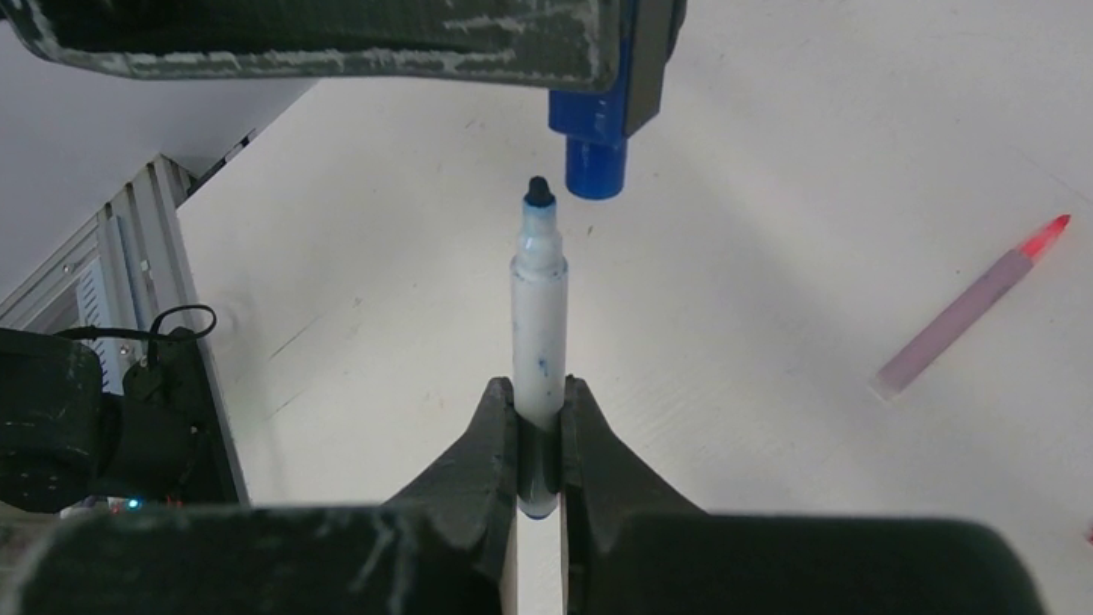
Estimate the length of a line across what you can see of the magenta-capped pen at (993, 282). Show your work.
Real size: about 10.6 cm
Endpoints: (879, 391), (1067, 214)
Apparent size = sqrt((1067 - 879)^2 + (391 - 214)^2) = 258 px
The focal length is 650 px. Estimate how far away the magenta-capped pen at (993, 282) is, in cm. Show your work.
Depth = focal length * real size / apparent size = 650 * 10.6 / 258 = 26.7 cm
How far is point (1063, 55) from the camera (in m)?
0.297
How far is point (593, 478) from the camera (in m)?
0.087
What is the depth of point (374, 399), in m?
0.394
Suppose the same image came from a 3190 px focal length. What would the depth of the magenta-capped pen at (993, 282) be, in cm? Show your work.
Depth = focal length * real size / apparent size = 3190 * 10.6 / 258 = 131.1 cm
